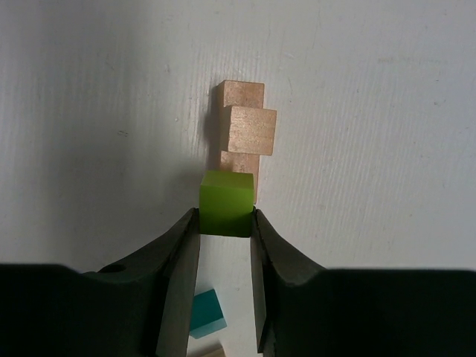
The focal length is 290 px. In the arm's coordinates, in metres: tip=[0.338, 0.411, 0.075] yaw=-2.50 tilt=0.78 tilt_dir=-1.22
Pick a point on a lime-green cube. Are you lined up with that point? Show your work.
Lime-green cube: pixel (227, 193)
Where the gripper would land if lowered straight down: (225, 215)
Offset right in the picture ~ -0.003 m
Offset up in the picture ~ 0.015 m
Picture right, in the arm's axes = (cos(yaw), sin(yaw)) = (cos(-2.50), sin(-2.50)) = (-0.801, -0.598)
Picture up, in the arm's axes = (-sin(yaw), cos(yaw)) = (0.598, -0.801)
Move = offset right * picture right + offset up * picture up = -0.003 * (-0.801, -0.598) + 0.015 * (0.598, -0.801) = (0.011, -0.010) m
Target = tip + move = (0.338, 0.411) + (0.011, -0.010) = (0.349, 0.401) m
Distance to move = sqrt(0.011**2 + (-0.010)**2) = 0.015 m
Lined up (within 0.02 m)? 0.015 < 0.02, so yes
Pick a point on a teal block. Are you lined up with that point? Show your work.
Teal block: pixel (207, 320)
Where the gripper would land if lowered straight down: (225, 215)
Offset right in the picture ~ -0.006 m
Offset up in the picture ~ -0.078 m
Picture right, in the arm's axes = (cos(yaw), sin(yaw)) = (cos(-2.50), sin(-2.50)) = (-0.801, -0.598)
Picture up, in the arm's axes = (-sin(yaw), cos(yaw)) = (0.598, -0.801)
Move = offset right * picture right + offset up * picture up = -0.006 * (-0.801, -0.598) + (-0.078) * (0.598, -0.801) = (-0.042, 0.066) m
Target = tip + move = (0.338, 0.411) + (-0.042, 0.066) = (0.296, 0.477) m
Distance to move = sqrt((-0.042)**2 + 0.066**2) = 0.078 m
Lined up (within 0.02 m)? 0.078 >= 0.02, so no
